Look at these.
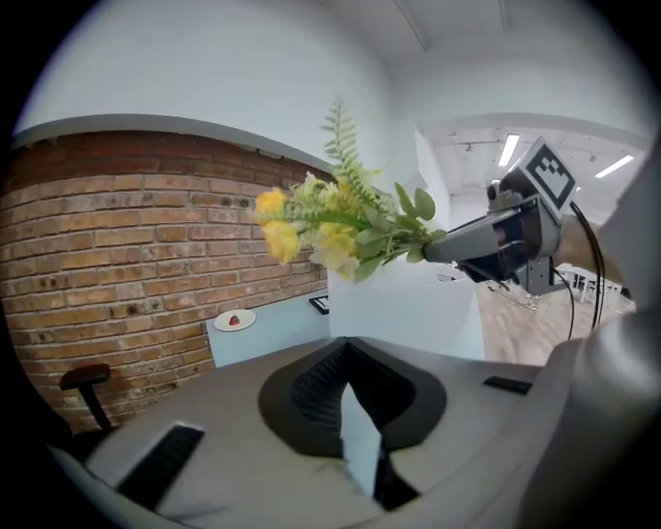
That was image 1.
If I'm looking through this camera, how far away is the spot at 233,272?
roughly 538mm

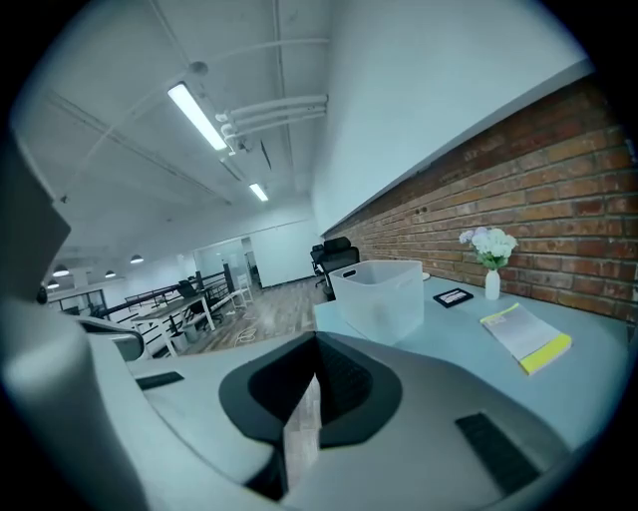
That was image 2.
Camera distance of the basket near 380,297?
roughly 397mm

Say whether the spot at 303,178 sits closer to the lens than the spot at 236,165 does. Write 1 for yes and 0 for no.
0

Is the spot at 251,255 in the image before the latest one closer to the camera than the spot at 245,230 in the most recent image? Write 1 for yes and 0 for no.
1

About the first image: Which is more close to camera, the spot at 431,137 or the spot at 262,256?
the spot at 262,256

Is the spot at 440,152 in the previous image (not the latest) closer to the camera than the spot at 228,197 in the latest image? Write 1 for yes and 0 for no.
1

